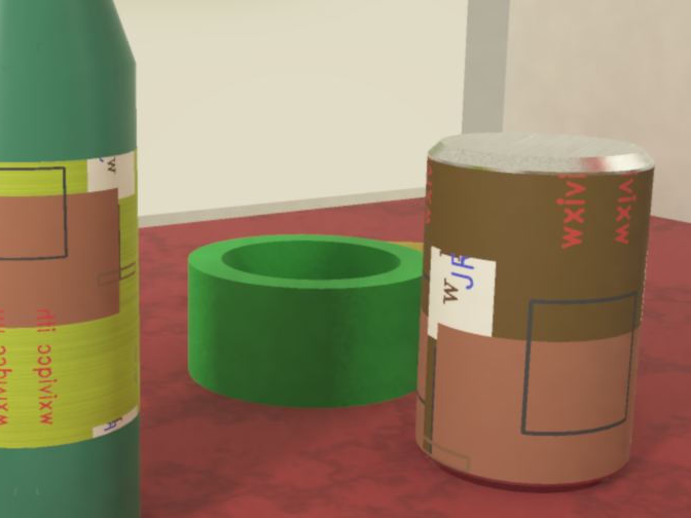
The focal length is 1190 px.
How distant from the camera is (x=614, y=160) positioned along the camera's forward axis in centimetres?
36.9

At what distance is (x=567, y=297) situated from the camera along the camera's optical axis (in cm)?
37.0

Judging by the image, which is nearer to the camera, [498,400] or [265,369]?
[498,400]

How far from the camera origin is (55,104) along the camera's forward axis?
29.1cm

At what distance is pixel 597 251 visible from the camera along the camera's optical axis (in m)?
0.370

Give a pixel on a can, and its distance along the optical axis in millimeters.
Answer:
(532, 307), 371 millimeters

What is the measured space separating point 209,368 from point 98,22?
0.673 feet

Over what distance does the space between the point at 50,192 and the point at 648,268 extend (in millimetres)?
497

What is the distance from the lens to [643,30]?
0.888 m

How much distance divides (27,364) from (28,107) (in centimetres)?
6.6

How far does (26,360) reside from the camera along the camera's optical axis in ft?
0.990

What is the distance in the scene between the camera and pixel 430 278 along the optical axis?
0.395m

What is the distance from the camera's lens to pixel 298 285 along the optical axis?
0.455 meters

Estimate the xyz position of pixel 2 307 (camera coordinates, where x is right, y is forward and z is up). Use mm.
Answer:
(-87, 298, -12)

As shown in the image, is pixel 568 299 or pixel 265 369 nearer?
pixel 568 299

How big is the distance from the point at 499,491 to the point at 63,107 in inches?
7.54

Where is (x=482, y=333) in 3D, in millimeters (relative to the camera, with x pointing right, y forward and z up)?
(44, 378, -24)
